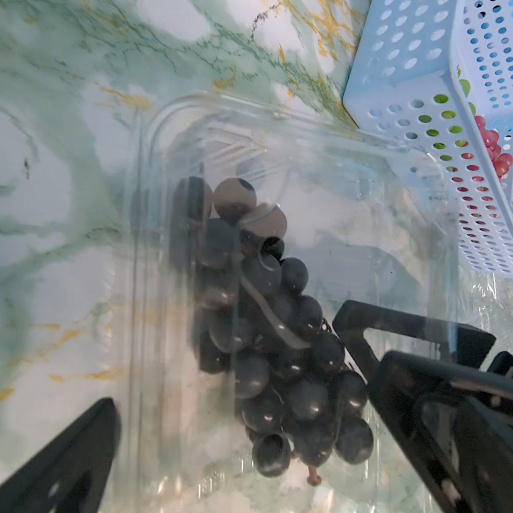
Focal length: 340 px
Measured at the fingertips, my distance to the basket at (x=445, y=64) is 19 cm.
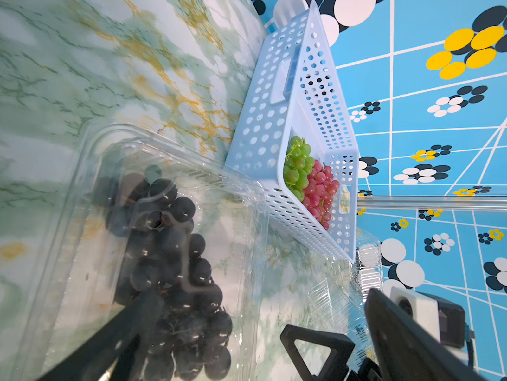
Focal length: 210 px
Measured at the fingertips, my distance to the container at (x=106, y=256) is 11 cm.
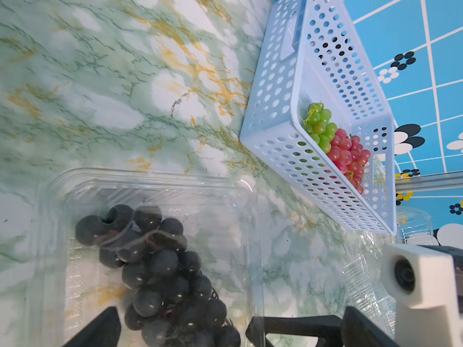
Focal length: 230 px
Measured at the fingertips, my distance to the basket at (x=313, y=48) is 44 cm.
